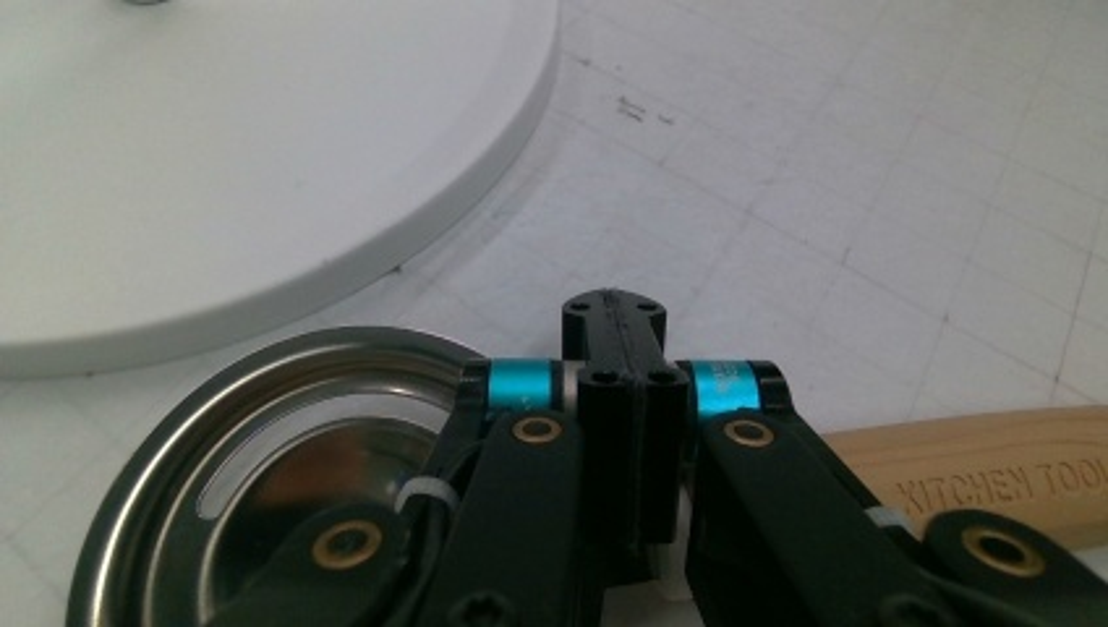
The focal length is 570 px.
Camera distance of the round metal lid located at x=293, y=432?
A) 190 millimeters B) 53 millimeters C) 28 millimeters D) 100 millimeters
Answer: D) 100 millimeters
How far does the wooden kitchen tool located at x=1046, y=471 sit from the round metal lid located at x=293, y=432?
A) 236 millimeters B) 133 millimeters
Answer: B) 133 millimeters
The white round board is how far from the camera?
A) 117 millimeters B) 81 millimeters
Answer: A) 117 millimeters
